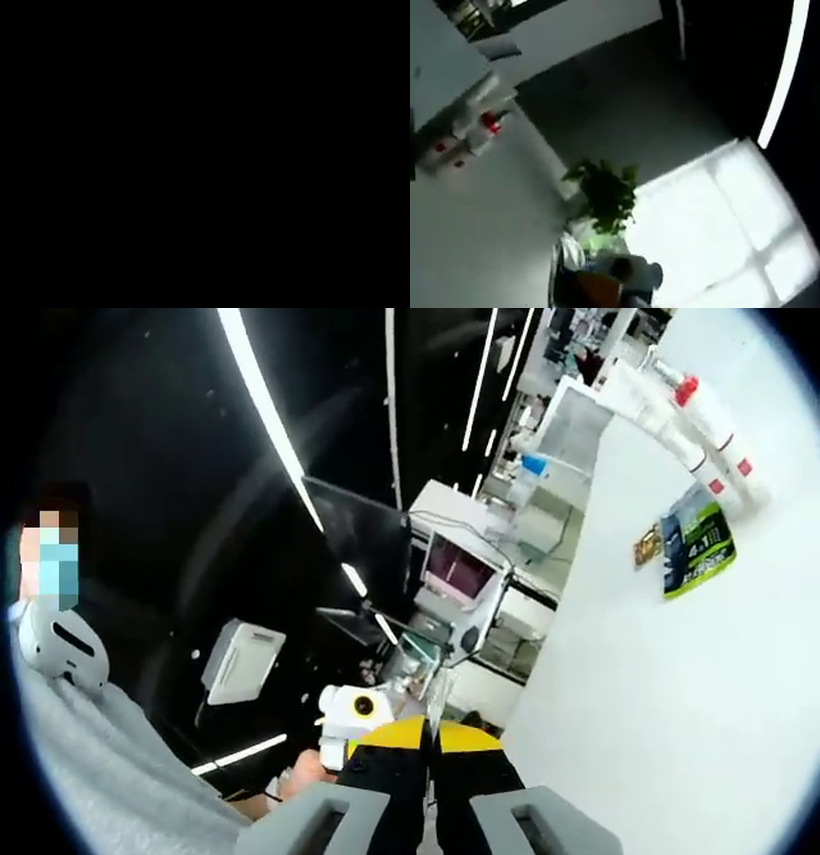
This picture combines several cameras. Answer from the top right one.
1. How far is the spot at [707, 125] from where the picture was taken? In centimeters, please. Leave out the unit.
308.5
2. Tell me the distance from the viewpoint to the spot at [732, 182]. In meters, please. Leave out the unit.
2.739
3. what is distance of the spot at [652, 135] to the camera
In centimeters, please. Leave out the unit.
310.7
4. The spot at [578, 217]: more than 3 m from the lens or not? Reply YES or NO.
NO.
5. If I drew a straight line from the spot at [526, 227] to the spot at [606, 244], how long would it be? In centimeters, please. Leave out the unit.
70.3
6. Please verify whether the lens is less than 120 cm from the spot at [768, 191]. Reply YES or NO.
NO.
